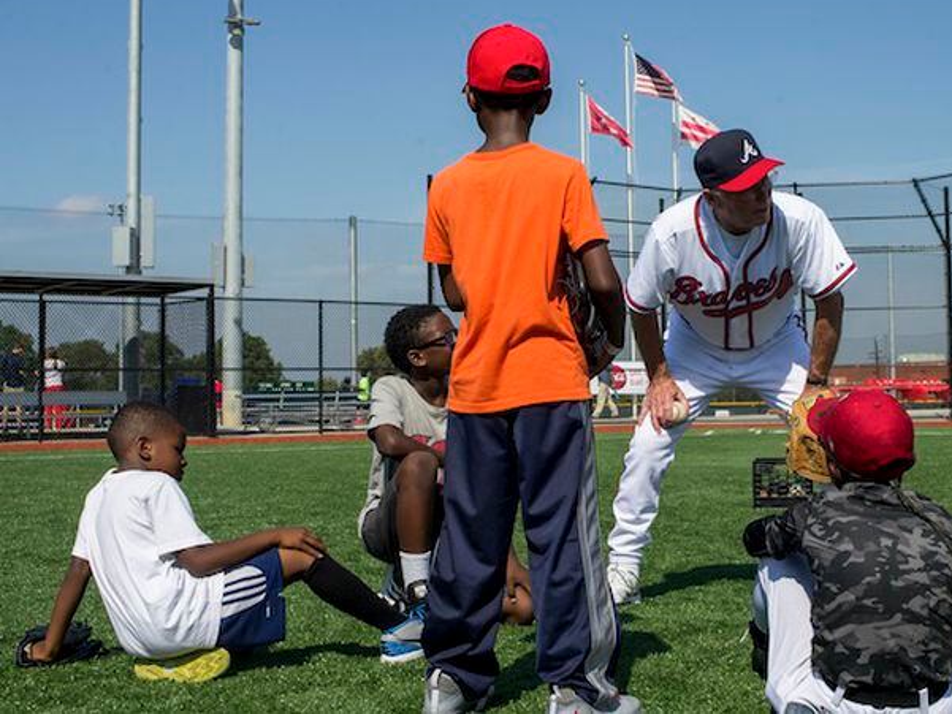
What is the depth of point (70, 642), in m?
4.26
